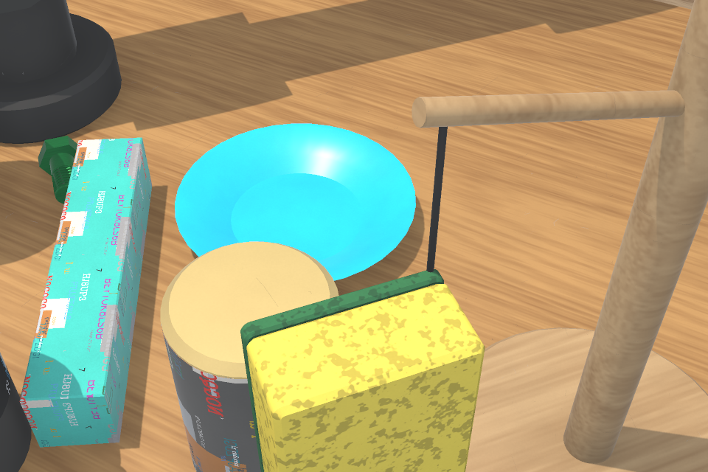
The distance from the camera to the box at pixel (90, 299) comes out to 18.2 in.
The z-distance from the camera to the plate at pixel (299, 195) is 22.5 in.
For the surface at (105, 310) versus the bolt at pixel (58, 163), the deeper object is the bolt at pixel (58, 163).
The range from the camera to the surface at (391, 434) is 11.4 in.
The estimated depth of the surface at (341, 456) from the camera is 11.3 in.
